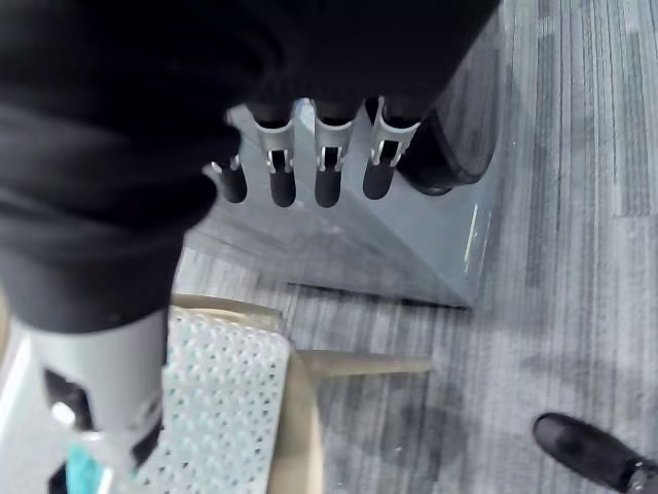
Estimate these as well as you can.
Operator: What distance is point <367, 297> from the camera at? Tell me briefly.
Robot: It's about 71.7 cm away.
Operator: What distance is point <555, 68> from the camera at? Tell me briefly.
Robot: It's about 64.5 cm away.
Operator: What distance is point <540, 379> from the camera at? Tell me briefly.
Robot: It's about 52.7 cm away.
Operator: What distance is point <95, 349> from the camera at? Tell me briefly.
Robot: It's about 6.0 cm away.
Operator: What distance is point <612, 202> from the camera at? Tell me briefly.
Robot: It's about 53.9 cm away.
